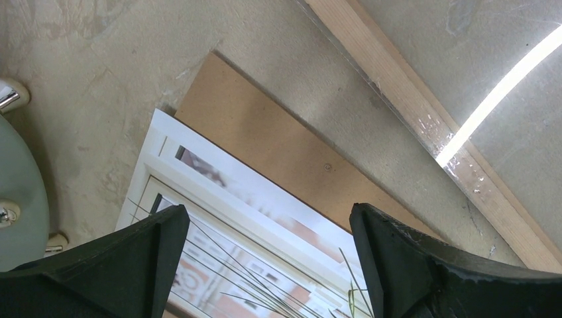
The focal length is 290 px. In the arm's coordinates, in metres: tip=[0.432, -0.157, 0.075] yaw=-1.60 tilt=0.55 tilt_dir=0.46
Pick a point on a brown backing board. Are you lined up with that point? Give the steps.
Brown backing board: at (227, 110)
Where the gripper would land: (295, 172)
Error right in the image ≈ -0.048 m
Error up in the image ≈ 0.040 m
Image right, in the arm's axes = (cos(yaw), sin(yaw)) = (cos(-1.60), sin(-1.60)) = (-0.029, -1.000)
Image up, in the arm's axes = (-sin(yaw), cos(yaw)) = (1.000, -0.029)
Move = error right × image right + error up × image up = -0.048 × (-0.029, -1.000) + 0.040 × (1.000, -0.029) = (0.041, 0.047) m
New position = tip + move = (0.432, -0.157) + (0.041, 0.047) = (0.473, -0.110) m
Distance to move = √(0.041² + 0.047²) = 0.062 m
Lined up (within 0.02 m)? 0.062 ≥ 0.02, so no
